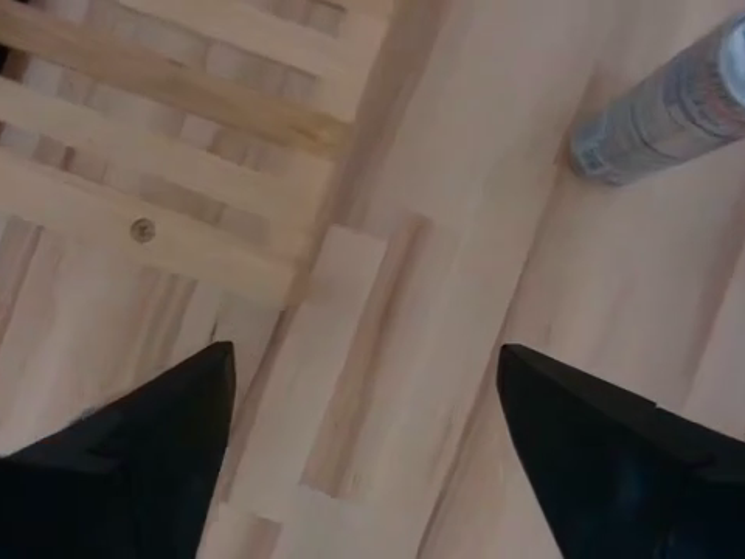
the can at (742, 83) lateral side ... Right.
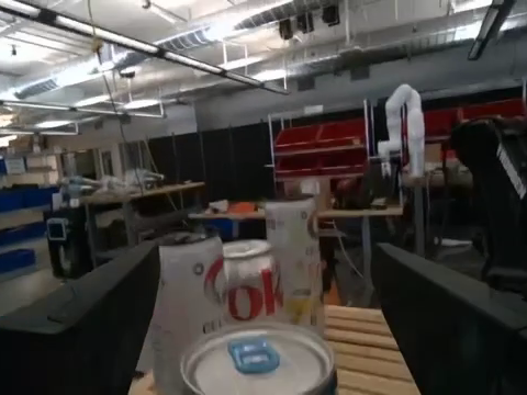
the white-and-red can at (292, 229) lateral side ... Right.
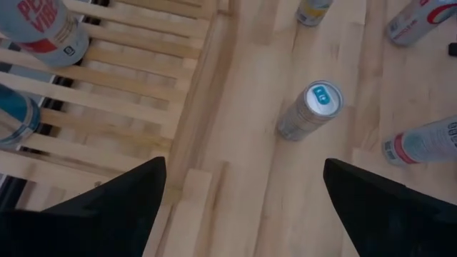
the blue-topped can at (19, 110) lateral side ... Left.
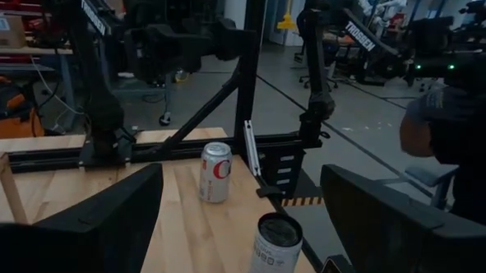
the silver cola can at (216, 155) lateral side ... Left.
